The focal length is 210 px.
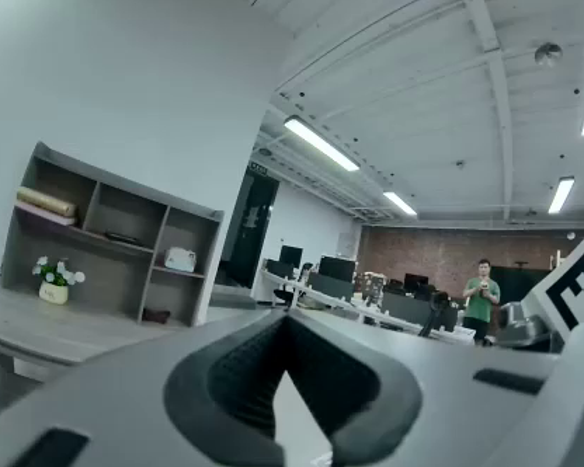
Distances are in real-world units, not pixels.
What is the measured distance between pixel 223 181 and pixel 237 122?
1.193 ft

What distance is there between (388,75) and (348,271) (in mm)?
2261

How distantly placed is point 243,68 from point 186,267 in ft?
3.977

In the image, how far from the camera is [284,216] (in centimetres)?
440.7

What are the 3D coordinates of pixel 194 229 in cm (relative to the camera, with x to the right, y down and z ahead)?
(-48.8, -1.5, 100.1)

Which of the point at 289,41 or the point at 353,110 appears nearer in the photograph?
the point at 289,41

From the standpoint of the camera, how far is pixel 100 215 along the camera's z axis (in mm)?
718

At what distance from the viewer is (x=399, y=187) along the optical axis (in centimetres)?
379.5

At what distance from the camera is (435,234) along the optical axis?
4.520 m

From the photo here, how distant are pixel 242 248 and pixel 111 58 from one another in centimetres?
400.8

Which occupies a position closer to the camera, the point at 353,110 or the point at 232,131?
the point at 232,131

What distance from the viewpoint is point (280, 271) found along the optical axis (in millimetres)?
3662

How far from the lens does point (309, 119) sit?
2.418 m

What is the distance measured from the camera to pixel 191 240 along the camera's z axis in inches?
39.20

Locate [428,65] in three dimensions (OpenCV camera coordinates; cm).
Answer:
(114.0, -133.4, 123.8)

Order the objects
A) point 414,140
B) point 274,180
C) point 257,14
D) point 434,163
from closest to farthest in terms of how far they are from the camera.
point 257,14, point 414,140, point 434,163, point 274,180

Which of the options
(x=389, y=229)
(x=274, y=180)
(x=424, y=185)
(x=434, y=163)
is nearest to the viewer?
(x=434, y=163)

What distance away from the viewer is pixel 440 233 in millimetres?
4461

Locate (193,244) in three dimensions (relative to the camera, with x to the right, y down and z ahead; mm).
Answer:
(-494, 63, 1002)

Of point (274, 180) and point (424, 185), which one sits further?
point (274, 180)

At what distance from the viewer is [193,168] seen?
0.965 metres

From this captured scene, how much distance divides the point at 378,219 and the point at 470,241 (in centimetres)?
228.0

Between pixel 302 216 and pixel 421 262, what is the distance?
304.7 centimetres
